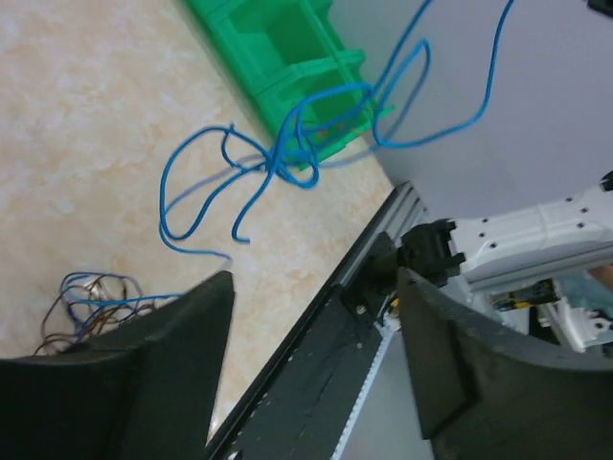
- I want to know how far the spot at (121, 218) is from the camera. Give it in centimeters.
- 35.2 centimeters
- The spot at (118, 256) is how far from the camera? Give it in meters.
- 0.339 meters
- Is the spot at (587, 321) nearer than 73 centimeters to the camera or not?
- no
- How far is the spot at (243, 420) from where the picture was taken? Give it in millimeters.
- 372 millimeters
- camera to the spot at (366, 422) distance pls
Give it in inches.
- 19.2 inches
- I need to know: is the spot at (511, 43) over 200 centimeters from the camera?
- no
